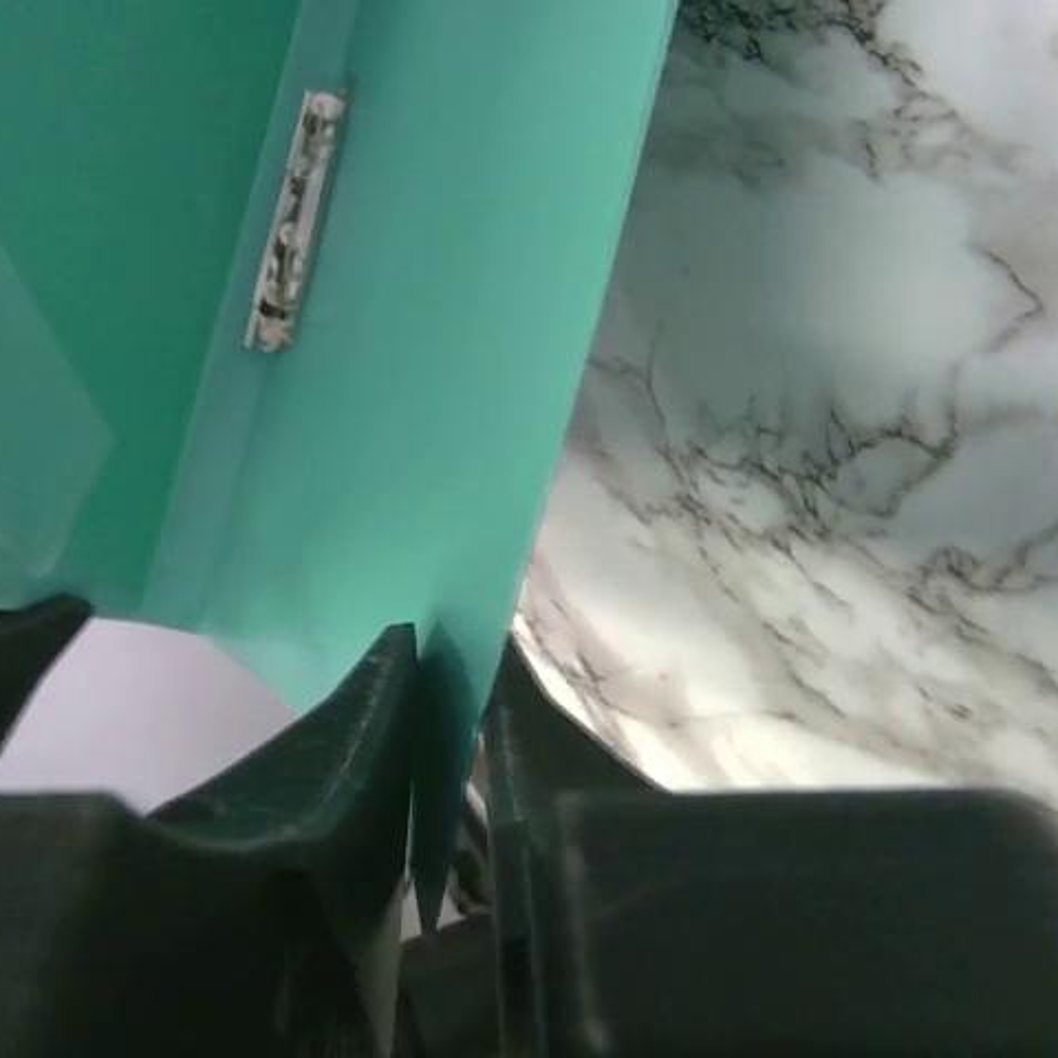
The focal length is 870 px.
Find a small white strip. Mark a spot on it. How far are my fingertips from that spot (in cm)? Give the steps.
Where the fingertips would meet: pixel (448, 648), depth ≈ 14.9 cm
Small white strip: pixel (292, 221), depth ≈ 24.4 cm
Ahead = object depth - fingertip depth = 24.4 - 14.9 = 9.5 cm
Right of the fingertips ≈ -4.8 cm
Down from the fingertips ≈ -10.8 cm
Total distance = √(ahead² + right² + down²) = √(9.5² + (-4.8)² + (-10.8)²) = 15.2 cm
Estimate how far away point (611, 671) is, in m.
0.287
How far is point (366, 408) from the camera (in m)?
0.195
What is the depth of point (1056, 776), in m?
0.148
